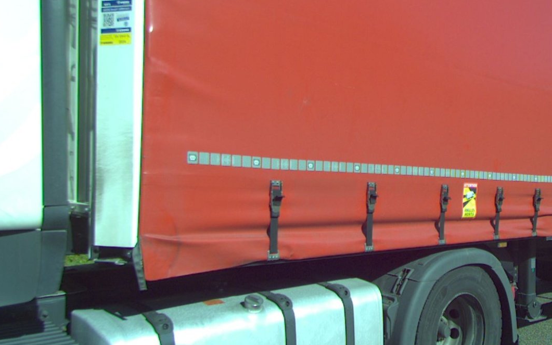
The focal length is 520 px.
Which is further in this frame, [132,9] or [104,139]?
[132,9]

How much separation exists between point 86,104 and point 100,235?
50cm

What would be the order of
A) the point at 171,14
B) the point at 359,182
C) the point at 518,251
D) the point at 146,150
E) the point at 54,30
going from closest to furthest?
the point at 54,30 → the point at 171,14 → the point at 146,150 → the point at 359,182 → the point at 518,251

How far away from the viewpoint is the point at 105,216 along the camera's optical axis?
2.12 m

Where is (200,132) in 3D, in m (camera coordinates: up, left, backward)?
(0.17, 0.33, -2.36)

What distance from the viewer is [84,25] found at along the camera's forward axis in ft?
6.97

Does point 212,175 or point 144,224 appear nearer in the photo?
point 144,224

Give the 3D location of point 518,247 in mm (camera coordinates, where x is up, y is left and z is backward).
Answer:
(-646, -2148, -4330)

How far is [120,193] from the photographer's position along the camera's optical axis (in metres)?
2.43

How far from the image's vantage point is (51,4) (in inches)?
82.3

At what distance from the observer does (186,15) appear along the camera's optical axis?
2333 mm

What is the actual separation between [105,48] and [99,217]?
639 millimetres

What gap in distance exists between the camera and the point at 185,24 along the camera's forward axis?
2.34 m

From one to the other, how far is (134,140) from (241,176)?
75cm

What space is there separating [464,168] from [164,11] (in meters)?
2.30

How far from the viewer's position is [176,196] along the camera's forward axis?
2.31m

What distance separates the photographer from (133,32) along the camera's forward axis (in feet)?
7.69

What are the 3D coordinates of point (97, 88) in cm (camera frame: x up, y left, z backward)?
(32, 69, -216)

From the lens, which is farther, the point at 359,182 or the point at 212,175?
the point at 359,182

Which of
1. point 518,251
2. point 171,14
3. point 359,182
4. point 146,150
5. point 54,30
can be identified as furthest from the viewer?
point 518,251

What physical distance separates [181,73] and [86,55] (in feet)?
1.24

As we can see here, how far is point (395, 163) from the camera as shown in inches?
123

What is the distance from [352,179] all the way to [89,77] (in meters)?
1.74
